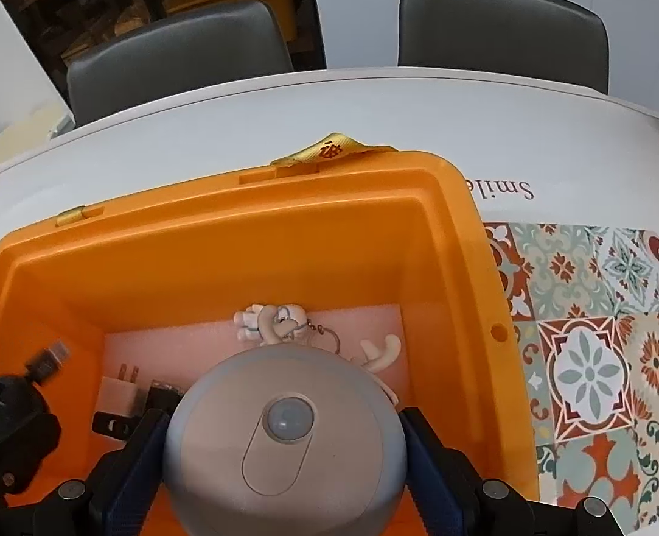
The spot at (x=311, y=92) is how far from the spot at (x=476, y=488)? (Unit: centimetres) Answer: The spot at (x=476, y=488) and the spot at (x=311, y=92) are 49.3 cm apart.
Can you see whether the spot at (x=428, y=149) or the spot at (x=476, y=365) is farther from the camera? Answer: Of the spot at (x=428, y=149) and the spot at (x=476, y=365), the more remote from the camera is the spot at (x=428, y=149).
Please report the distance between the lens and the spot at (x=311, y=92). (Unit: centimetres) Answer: Relative to the camera, the spot at (x=311, y=92) sits at a depth of 47.0 cm.
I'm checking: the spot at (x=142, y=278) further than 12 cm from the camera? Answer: Yes.
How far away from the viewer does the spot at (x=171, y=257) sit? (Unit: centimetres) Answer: The picture puts the spot at (x=171, y=257) at a depth of 20.7 cm.
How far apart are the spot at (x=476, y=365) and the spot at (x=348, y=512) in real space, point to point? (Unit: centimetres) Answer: Straight-line distance, the spot at (x=476, y=365) to the spot at (x=348, y=512): 7.7 cm.
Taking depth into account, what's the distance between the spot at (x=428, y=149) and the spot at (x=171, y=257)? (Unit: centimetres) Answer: The direct distance between the spot at (x=428, y=149) and the spot at (x=171, y=257) works out to 30.2 cm.
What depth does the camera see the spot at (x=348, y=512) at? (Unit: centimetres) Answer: Measured from the camera, the spot at (x=348, y=512) is 7.9 cm away.
